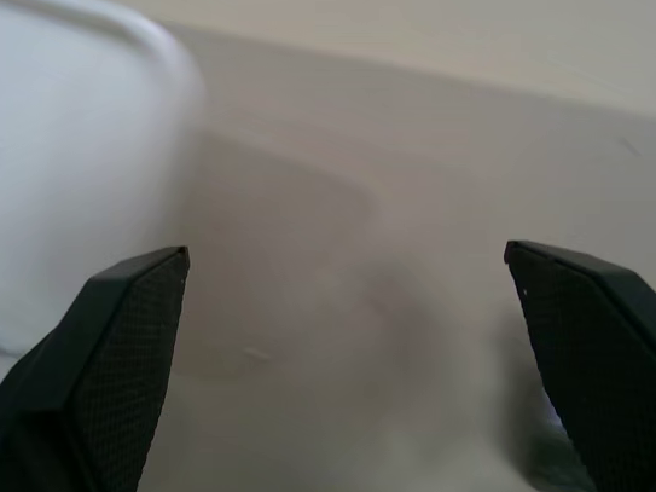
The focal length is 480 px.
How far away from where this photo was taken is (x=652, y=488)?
64mm

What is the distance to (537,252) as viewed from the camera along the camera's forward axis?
0.094 m

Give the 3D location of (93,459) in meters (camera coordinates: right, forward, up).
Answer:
(-0.031, 0.061, -0.028)

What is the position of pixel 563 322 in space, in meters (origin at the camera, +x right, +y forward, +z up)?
(0.041, 0.083, -0.013)

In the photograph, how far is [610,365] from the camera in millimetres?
71

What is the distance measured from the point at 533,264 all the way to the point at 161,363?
0.073 m

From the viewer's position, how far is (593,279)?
7.6 cm

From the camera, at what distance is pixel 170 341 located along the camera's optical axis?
0.089 m

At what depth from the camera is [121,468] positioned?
6.8cm

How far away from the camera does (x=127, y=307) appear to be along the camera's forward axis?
0.227 ft

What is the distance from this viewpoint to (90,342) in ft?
0.204

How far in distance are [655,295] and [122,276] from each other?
8.2 centimetres

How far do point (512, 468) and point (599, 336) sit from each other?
56 mm

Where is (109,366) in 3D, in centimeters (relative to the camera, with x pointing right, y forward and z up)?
(-3.0, 6.4, -1.7)

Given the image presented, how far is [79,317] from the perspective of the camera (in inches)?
2.60
